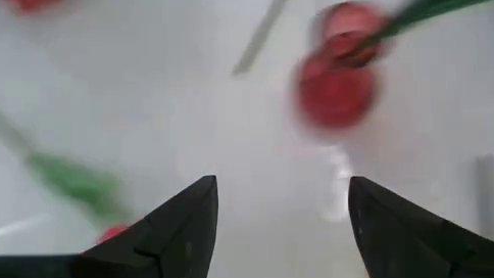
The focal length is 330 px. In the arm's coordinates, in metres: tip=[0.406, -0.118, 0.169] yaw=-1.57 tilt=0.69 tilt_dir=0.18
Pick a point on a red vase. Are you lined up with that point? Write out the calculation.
Red vase: at (337, 85)
Going straight down, the gripper lands at: (297, 223)
Offset right in the picture ≈ 0.038 m
Offset up in the picture ≈ 0.115 m
Picture right, in the arm's axes = (cos(yaw), sin(yaw)) = (cos(-1.57), sin(-1.57)) = (0.001, -1.000)
Picture up, in the arm's axes = (-sin(yaw), cos(yaw)) = (1.000, 0.001)
Move = offset right × picture right + offset up × picture up = 0.038 × (0.001, -1.000) + 0.115 × (1.000, 0.001) = (0.115, -0.038) m
Goal = tip + move = (0.406, -0.118) + (0.115, -0.038) = (0.521, -0.156) m
Distance to move = √(0.115² + (-0.038)²) = 0.121 m
Lined up (within 0.02 m)? 0.121 ≥ 0.02, so no
